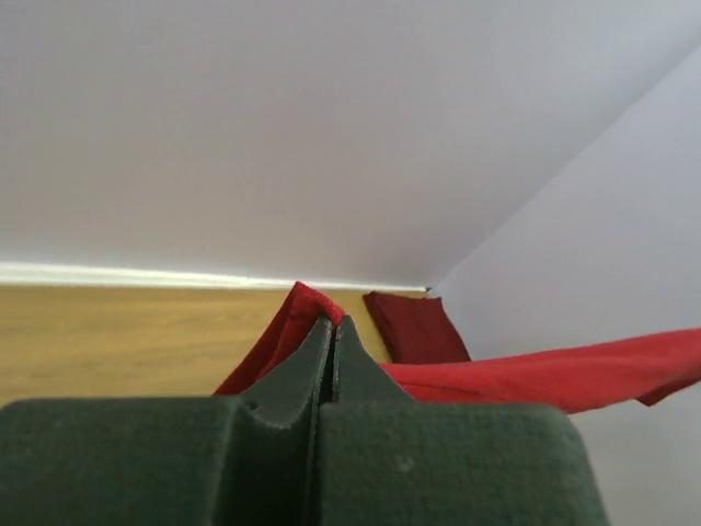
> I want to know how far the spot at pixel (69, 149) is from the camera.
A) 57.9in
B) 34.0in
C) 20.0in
C
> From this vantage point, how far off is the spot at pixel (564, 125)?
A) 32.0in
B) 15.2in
A
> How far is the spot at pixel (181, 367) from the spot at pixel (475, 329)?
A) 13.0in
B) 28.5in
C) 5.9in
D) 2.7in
B
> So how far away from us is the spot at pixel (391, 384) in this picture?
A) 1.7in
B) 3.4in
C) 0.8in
B
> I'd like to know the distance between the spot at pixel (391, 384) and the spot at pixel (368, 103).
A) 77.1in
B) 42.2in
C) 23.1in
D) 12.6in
C
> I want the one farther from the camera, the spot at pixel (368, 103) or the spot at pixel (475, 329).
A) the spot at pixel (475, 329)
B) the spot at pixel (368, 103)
A
